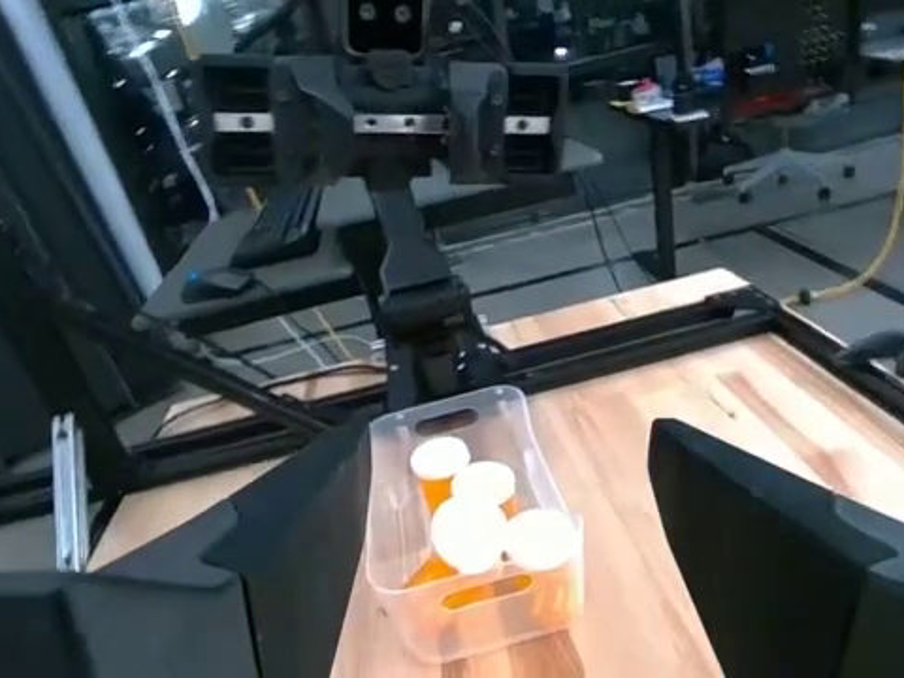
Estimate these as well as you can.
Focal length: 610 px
What lateral offset separates the white cap near column 468, row 520 from the gripper's fingertips? 0.7 cm to the left
I want to point straight at the white cap near column 468, row 520. In my camera view, up or down? down
Tell me whether the jaws would still fall short of the white cap near column 468, row 520 once pushed 10 cm along their axis. Answer yes or no. yes
